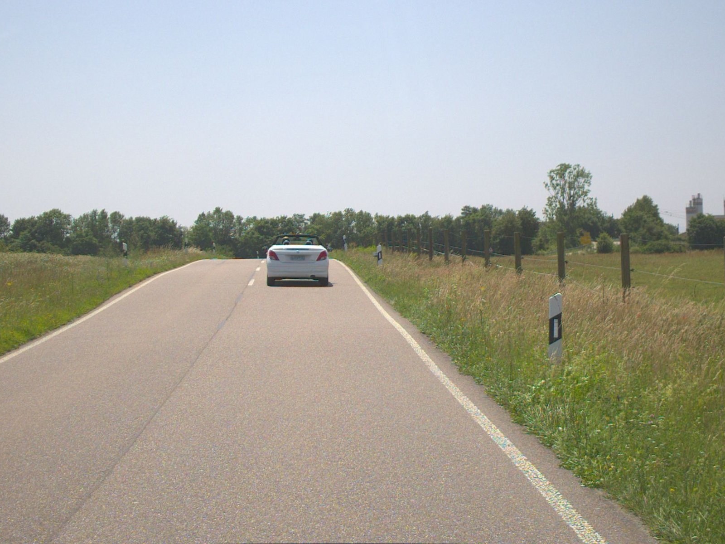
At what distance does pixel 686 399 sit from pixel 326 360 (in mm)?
6997

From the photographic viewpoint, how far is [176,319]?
91.7 feet

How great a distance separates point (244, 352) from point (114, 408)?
5.83m

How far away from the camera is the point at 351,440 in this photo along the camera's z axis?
11.6 metres

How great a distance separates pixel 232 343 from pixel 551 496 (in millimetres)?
12429

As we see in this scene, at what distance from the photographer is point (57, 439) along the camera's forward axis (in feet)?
39.4

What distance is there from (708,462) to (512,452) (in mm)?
1864

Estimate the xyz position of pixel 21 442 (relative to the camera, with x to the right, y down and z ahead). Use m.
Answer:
(-2.63, 1.31, 11.93)

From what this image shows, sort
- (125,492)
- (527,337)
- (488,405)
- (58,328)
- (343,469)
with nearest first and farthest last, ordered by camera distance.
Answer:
1. (125,492)
2. (343,469)
3. (488,405)
4. (527,337)
5. (58,328)

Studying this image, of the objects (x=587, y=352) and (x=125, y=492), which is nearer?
(x=125, y=492)

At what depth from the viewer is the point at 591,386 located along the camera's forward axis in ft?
41.9

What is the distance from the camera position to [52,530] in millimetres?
8042

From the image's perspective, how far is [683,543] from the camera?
7506 millimetres

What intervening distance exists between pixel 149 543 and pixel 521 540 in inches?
73.9

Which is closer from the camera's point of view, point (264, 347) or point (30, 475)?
point (30, 475)

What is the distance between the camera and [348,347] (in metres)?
20.5

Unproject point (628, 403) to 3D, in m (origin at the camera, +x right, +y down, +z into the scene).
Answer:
(1.96, 0.97, 11.50)

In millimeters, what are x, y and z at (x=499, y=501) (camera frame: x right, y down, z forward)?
(797, 1325, 9051)

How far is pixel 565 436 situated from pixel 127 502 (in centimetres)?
370

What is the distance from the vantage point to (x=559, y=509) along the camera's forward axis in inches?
348

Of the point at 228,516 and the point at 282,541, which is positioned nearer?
the point at 282,541

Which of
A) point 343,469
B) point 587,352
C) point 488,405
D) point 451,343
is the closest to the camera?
point 343,469

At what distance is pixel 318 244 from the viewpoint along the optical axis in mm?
41131
